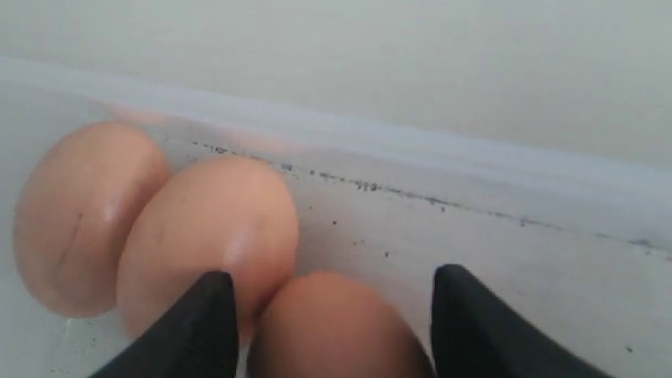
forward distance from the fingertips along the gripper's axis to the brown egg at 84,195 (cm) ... 3.3
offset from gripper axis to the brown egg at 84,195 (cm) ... 6.5 to the left / 1.3 up
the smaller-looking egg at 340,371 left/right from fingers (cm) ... 0.1 to the right
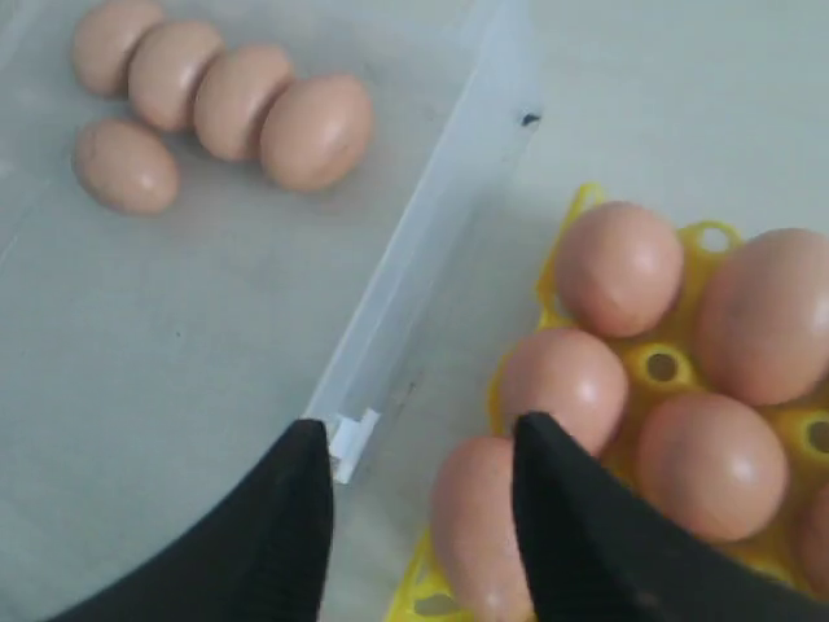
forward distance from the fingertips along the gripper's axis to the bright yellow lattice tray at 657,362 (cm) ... 8.8
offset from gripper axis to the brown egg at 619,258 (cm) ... 6.5 to the right / 1.2 up
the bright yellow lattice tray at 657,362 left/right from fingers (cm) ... 8.0 to the right
